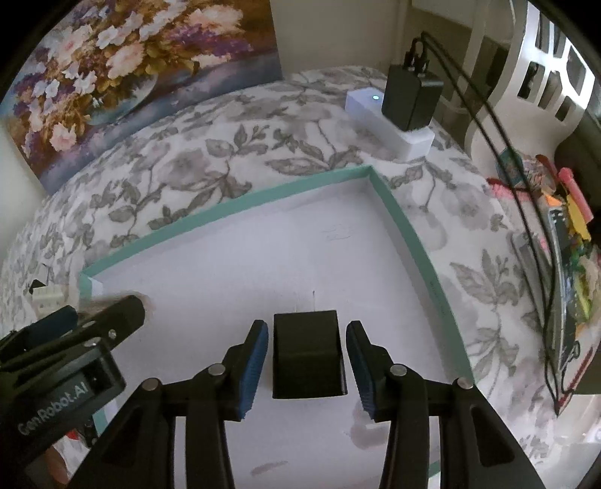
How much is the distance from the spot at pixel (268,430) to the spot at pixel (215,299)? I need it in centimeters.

approximately 10.4 cm

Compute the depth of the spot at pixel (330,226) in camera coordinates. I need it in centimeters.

approximately 17.9 cm

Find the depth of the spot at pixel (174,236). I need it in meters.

approximately 0.167 m

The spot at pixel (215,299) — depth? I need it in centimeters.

approximately 16.3 cm

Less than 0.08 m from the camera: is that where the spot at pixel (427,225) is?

no

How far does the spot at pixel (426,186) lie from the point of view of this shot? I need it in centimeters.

approximately 19.7 cm

